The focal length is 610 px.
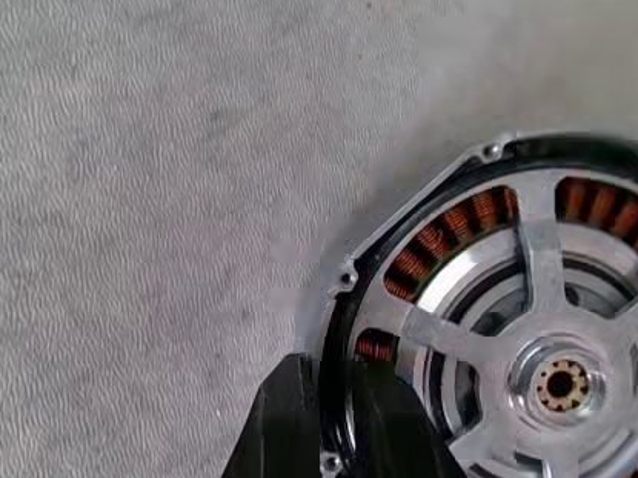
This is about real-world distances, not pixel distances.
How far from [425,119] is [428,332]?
0.058m

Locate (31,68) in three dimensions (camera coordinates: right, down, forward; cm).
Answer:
(-4.9, -3.0, 10.3)

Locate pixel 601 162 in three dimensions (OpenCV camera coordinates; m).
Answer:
(0.045, -0.012, 0.103)

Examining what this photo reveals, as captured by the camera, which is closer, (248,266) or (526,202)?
(526,202)

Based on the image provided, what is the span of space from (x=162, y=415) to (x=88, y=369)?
0.017 m

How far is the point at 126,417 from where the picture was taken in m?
0.109

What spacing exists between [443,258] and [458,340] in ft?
0.043

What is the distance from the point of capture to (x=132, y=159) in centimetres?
11.1

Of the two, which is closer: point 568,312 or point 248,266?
point 568,312

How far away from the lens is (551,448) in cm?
9.7

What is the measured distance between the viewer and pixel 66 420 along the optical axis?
0.341ft

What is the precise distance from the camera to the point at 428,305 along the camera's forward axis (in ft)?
0.327

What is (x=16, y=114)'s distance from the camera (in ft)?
0.335

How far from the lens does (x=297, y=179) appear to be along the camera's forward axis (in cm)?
12.5

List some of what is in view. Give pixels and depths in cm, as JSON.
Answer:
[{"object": "motor housing", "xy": [546, 378], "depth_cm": 9.6}]

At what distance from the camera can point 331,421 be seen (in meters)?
0.099

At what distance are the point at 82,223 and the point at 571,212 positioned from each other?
0.270 feet
